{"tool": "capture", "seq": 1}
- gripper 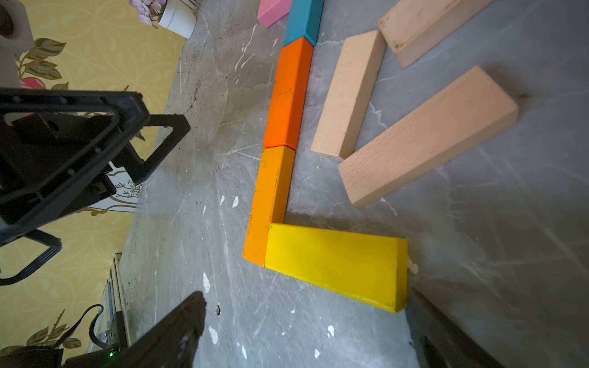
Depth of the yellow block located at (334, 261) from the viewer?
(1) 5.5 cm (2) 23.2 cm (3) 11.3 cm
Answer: (3)
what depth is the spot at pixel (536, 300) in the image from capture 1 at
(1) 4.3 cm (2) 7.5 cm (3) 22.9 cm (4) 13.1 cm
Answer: (2)
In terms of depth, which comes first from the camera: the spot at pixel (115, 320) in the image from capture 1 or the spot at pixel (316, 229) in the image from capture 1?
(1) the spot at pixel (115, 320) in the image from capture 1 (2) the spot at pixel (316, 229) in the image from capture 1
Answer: (2)
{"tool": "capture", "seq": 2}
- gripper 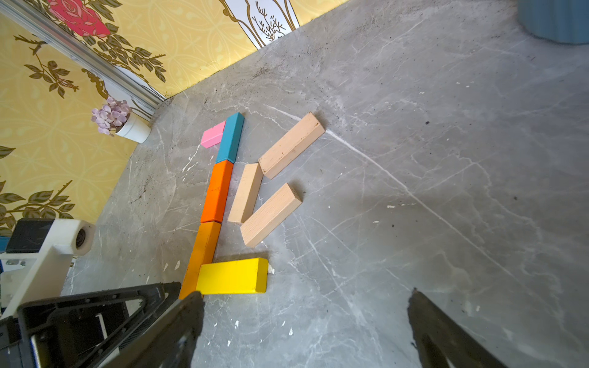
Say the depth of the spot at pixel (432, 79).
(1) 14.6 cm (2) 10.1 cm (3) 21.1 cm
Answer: (3)
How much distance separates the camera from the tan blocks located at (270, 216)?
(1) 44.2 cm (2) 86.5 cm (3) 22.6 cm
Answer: (3)
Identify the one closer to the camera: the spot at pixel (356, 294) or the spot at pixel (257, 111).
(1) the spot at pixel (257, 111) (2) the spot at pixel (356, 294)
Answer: (2)
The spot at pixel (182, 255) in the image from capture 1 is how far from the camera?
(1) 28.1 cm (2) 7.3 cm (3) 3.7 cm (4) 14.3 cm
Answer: (1)
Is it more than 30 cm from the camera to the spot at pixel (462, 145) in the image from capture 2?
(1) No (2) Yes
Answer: (1)
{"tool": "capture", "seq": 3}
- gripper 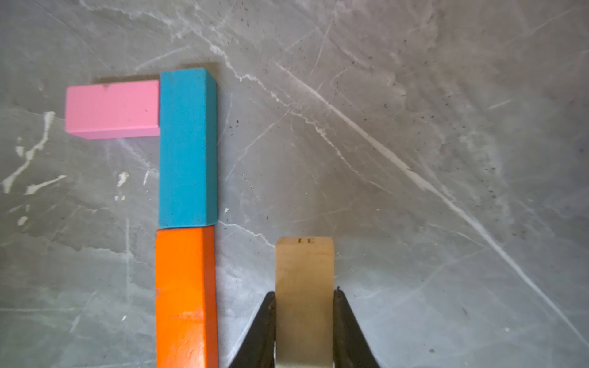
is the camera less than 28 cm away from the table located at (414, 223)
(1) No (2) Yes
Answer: (2)
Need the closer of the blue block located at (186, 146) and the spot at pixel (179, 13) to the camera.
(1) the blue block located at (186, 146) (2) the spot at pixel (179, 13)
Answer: (1)
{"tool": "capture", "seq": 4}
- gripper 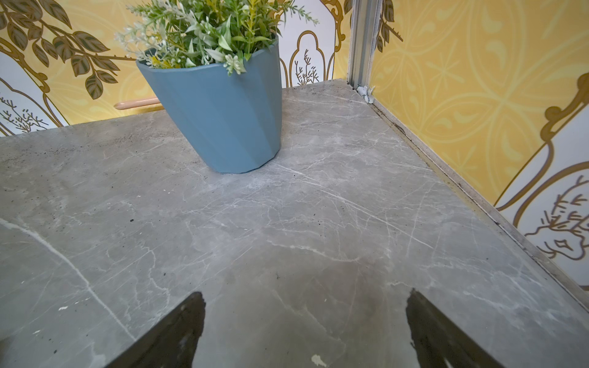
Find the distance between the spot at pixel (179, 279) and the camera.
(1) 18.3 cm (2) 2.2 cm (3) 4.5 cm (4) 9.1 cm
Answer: (1)
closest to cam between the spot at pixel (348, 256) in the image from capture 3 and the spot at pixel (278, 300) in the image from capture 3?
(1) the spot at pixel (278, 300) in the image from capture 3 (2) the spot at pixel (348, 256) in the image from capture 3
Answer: (1)
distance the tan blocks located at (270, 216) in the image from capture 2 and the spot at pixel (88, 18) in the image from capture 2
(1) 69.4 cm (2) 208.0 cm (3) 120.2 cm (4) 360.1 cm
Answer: (1)
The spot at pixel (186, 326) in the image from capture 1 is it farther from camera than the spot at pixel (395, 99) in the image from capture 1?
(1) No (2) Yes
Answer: (1)
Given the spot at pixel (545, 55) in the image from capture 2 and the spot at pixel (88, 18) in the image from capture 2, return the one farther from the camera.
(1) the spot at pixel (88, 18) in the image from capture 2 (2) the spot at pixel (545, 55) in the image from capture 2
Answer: (1)
